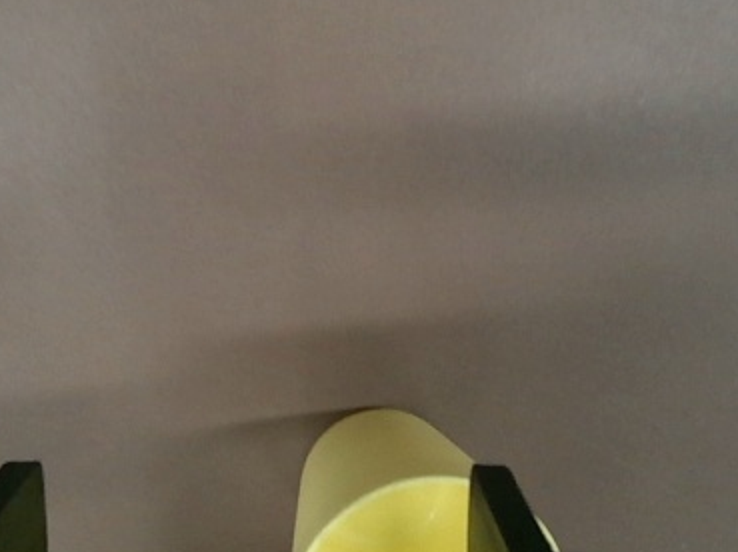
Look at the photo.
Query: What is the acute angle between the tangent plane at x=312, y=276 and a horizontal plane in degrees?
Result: 0 degrees
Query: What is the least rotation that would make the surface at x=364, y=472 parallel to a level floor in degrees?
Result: 82 degrees
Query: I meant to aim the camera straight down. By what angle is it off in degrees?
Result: 13 degrees
